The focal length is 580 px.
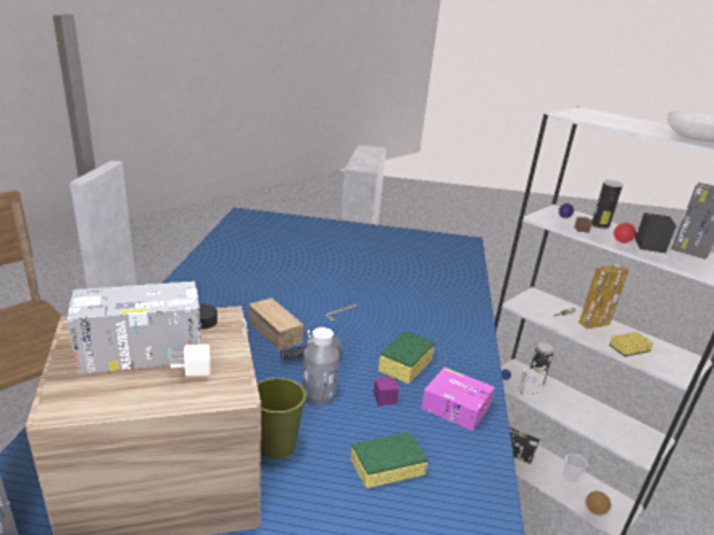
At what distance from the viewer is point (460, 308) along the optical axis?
4.022 ft

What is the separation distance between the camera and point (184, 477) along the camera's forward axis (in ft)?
2.025

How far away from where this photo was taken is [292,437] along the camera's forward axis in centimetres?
77.7

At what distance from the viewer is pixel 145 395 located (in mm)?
602

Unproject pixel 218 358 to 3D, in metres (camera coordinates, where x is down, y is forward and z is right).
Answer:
(0.108, 0.674, -0.164)

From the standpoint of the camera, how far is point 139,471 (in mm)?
597

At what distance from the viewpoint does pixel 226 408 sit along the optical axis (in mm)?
595

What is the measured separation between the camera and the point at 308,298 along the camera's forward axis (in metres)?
1.209

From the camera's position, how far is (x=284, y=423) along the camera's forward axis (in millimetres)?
750

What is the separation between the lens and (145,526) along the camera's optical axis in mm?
634

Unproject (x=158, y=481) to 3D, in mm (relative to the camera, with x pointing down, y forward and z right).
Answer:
(233, 610, -216)
